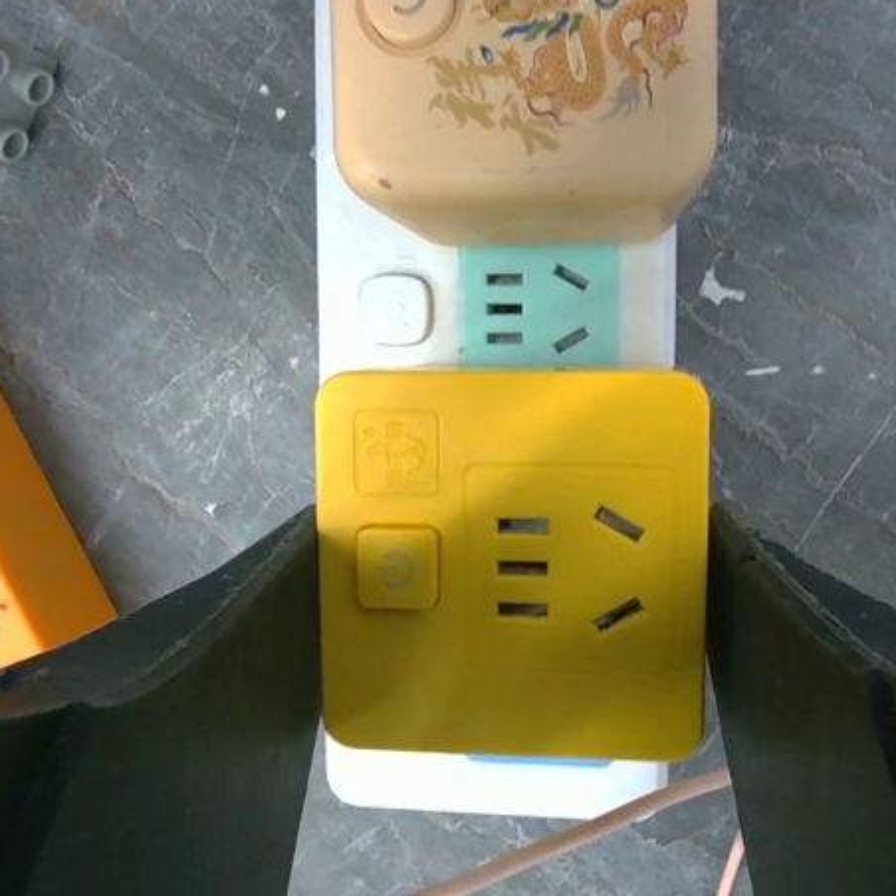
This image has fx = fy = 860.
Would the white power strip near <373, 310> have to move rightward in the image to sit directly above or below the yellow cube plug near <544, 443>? yes
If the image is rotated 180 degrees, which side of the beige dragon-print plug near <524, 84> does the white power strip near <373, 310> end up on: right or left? right
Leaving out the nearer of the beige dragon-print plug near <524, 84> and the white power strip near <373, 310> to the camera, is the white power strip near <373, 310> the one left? yes
